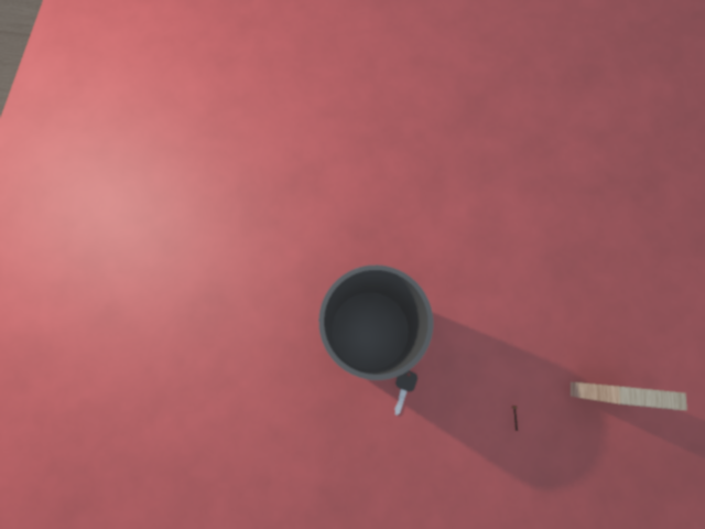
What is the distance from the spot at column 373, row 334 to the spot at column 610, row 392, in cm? 23.1 centimeters
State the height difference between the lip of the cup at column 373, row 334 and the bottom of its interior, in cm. 11.2 centimeters
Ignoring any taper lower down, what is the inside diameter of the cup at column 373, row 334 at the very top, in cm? 8.8 centimeters
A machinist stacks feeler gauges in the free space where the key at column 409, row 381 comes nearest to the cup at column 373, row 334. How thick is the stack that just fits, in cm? 0.7 centimeters
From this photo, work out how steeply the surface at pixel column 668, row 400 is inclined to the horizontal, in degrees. 0°
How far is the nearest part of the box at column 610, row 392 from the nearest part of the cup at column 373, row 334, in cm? 17.7 centimeters
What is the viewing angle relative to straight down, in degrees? 13°
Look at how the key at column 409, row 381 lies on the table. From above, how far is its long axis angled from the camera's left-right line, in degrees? 70°
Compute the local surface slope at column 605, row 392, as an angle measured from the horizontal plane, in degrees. 90°
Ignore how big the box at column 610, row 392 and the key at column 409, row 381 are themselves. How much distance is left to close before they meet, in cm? 16.7 centimeters
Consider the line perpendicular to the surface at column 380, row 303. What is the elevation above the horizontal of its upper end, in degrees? 90°
